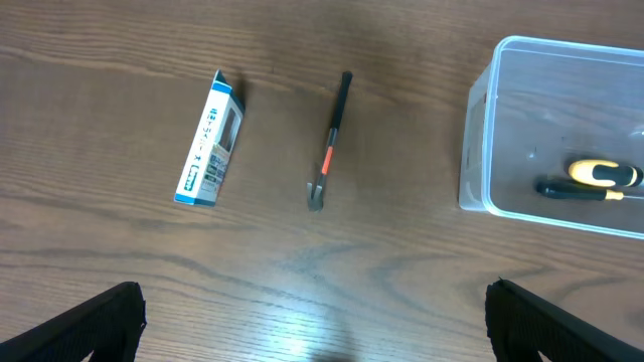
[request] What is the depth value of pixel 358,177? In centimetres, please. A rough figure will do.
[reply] 41 centimetres
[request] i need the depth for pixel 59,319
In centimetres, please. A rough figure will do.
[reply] 7 centimetres
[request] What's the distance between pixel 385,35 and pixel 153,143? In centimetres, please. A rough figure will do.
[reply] 34 centimetres
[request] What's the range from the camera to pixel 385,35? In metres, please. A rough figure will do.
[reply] 0.44 metres
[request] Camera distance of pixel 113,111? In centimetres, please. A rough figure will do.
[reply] 43 centimetres
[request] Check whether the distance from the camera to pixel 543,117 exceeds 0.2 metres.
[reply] yep
